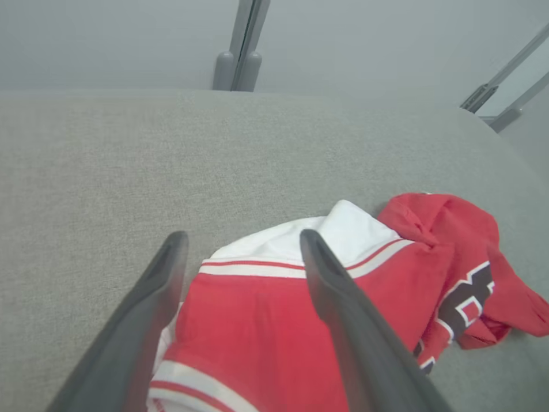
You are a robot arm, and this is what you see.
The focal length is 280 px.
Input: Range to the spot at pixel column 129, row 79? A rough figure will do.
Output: 0.59 m.
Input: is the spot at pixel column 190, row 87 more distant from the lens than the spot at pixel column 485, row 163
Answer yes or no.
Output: Yes.
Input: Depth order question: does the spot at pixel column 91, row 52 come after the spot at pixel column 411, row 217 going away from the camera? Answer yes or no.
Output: Yes.
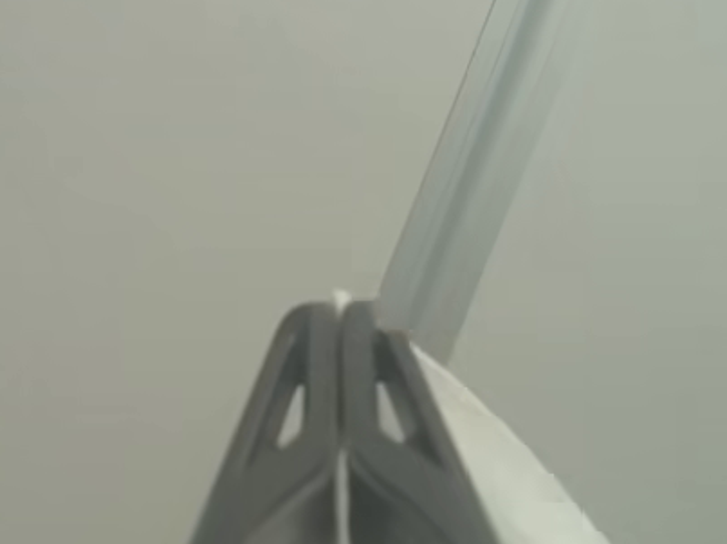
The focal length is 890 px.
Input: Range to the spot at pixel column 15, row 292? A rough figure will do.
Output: 0.42 m.
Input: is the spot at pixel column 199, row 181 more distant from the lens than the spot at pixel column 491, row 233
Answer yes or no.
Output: No.
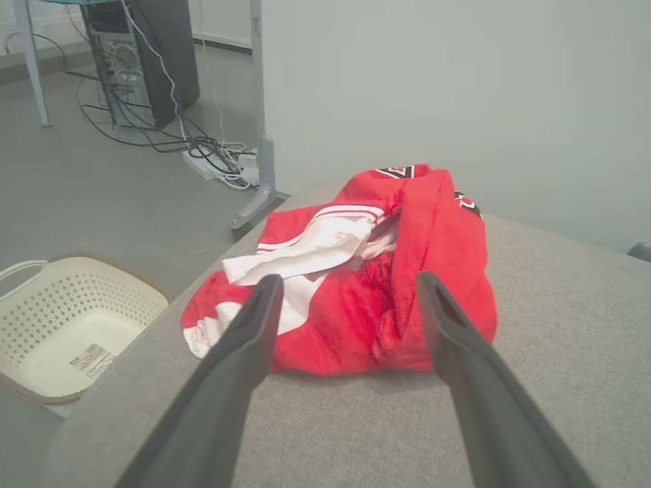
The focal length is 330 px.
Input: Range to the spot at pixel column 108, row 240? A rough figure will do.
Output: 0.98 m.
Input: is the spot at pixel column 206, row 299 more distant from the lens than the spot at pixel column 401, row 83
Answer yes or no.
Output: No.
